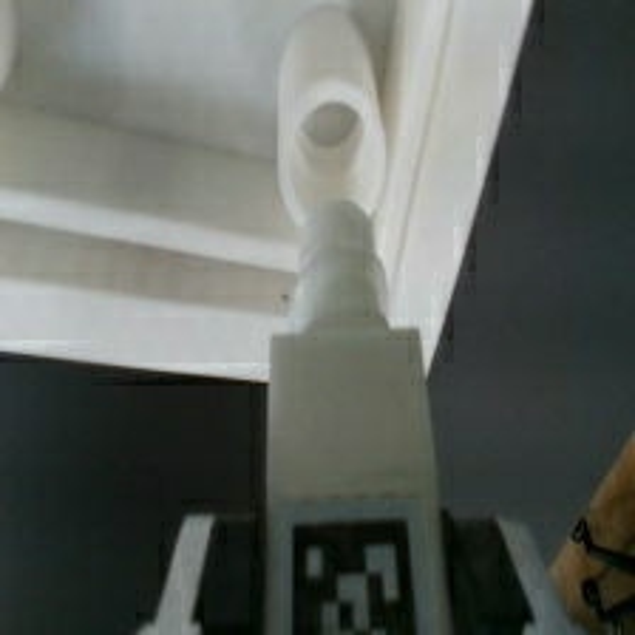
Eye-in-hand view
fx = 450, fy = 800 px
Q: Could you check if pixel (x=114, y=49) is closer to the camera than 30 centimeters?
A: yes
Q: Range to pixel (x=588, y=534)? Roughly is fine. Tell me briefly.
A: Pixel (x=588, y=534) sits 174 centimeters from the camera.
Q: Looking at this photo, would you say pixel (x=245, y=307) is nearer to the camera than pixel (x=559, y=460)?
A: yes
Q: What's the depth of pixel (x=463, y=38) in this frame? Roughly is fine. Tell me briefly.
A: Measured from the camera, pixel (x=463, y=38) is 13 centimeters away.
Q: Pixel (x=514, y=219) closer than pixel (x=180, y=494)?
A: yes
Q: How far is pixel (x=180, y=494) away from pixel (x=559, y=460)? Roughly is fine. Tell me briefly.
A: The distance of pixel (x=180, y=494) from pixel (x=559, y=460) is about 21 centimeters.
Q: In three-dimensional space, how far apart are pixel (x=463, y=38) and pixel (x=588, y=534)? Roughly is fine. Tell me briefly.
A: The 3D distance between pixel (x=463, y=38) and pixel (x=588, y=534) comes to 196 centimeters.
